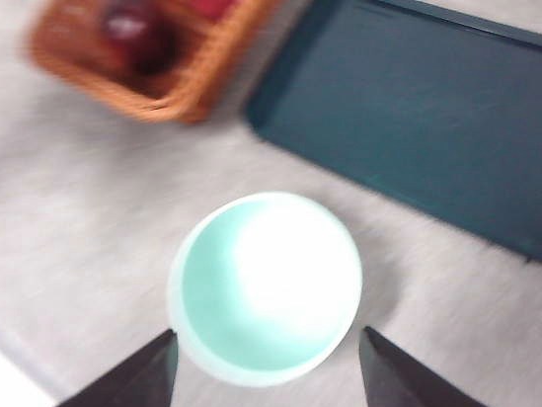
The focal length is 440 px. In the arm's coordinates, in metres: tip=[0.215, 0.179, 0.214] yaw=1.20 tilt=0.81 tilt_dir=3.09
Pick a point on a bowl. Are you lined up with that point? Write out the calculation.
Bowl: at (264, 286)
Going straight down, the gripper lands at: (356, 387)
Offset right in the image ~ -0.060 m
Offset up in the image ~ 0.068 m
Image right, in the arm's axes = (cos(yaw), sin(yaw)) = (cos(1.20), sin(1.20)) = (0.362, 0.932)
Image up, in the arm's axes = (-sin(yaw), cos(yaw)) = (-0.932, 0.362)
Move = offset right * image right + offset up * image up = -0.060 * (0.362, 0.932) + 0.068 * (-0.932, 0.362) = (-0.085, -0.031) m
Target = tip + move = (0.215, 0.179) + (-0.085, -0.031) = (0.130, 0.148) m
Length of the move = sqrt((-0.085)**2 + (-0.031)**2) = 0.090 m
Lined up (within 0.02 m)? 0.090 >= 0.02, so no
